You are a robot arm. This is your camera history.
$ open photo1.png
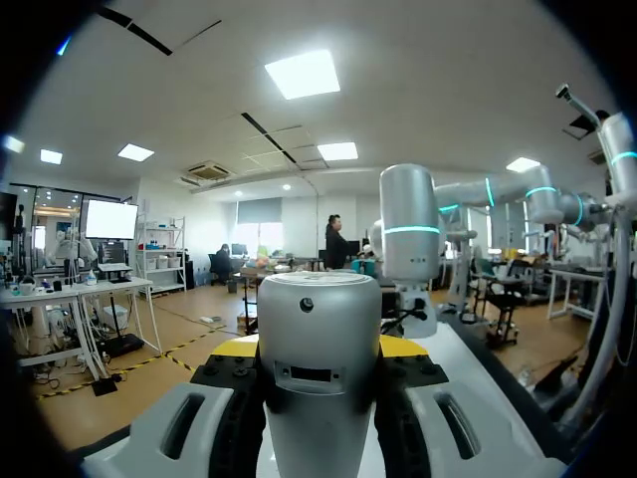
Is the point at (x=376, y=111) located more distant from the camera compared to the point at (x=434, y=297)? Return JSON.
{"value": false}
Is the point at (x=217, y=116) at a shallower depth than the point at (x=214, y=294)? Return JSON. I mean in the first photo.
{"value": true}
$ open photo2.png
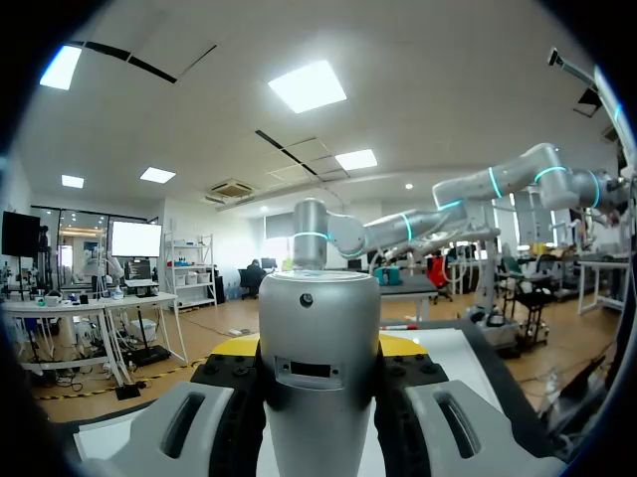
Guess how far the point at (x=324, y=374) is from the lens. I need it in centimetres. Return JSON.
{"value_cm": 7}
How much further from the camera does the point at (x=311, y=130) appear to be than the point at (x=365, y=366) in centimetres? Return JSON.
{"value_cm": 234}
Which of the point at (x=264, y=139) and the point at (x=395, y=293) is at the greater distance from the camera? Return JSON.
{"value": "point at (x=264, y=139)"}
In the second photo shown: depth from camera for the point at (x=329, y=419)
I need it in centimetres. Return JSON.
{"value_cm": 6}
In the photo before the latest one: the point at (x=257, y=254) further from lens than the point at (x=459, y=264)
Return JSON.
{"value": true}
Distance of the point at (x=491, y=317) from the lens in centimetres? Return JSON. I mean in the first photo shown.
{"value_cm": 215}
